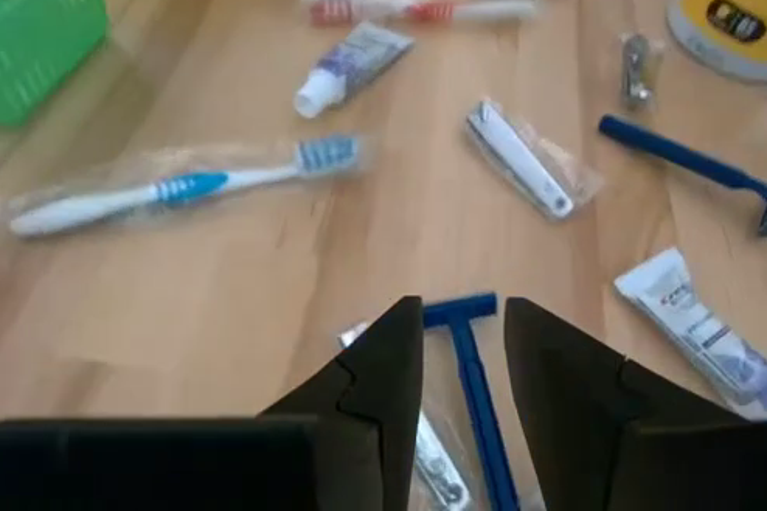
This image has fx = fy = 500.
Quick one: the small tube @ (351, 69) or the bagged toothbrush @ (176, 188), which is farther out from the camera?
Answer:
the small tube
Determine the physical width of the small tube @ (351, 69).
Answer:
0.027 meters
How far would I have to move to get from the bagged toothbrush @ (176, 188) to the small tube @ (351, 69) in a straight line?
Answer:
0.117 meters
